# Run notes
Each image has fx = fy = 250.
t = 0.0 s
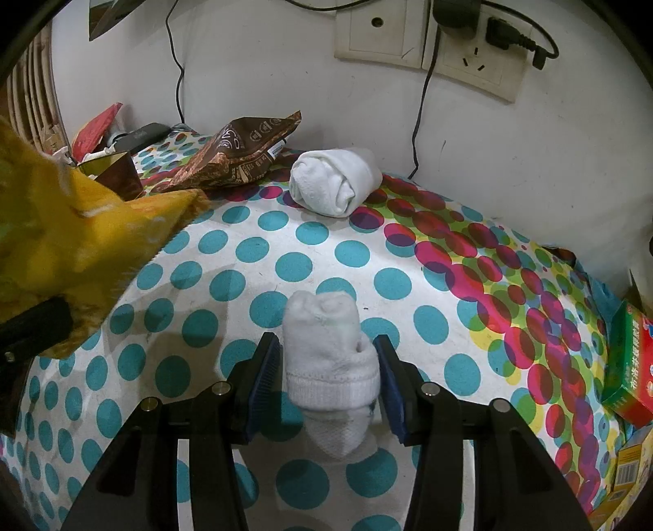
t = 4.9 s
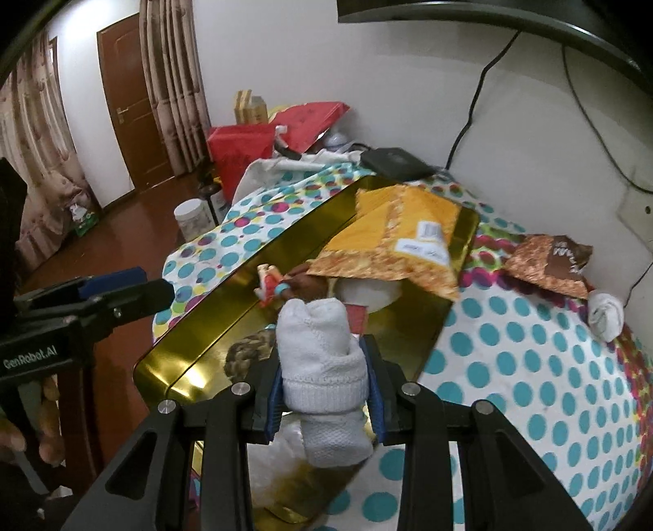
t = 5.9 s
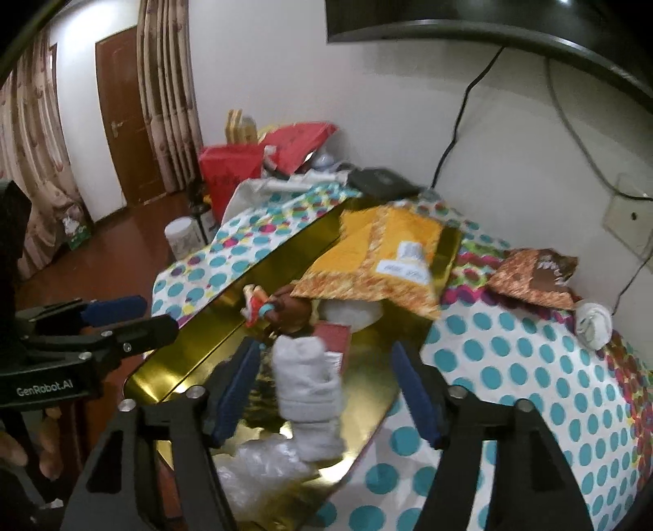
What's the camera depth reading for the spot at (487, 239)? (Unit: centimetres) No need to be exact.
34 centimeters.

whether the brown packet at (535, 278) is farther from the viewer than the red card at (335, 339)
Yes.

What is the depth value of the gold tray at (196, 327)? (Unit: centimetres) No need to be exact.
18 centimeters.

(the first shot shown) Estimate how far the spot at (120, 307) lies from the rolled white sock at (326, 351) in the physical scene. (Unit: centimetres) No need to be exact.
16 centimeters.

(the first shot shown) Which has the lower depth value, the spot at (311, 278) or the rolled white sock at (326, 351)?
The rolled white sock at (326, 351).

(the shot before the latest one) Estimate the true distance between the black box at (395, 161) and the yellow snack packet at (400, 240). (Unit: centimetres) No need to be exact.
30 centimeters.

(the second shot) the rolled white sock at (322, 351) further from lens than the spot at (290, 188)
No.

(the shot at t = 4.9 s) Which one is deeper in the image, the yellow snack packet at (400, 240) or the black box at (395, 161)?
The black box.

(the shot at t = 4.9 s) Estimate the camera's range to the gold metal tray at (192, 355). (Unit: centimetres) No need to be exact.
18 centimeters.

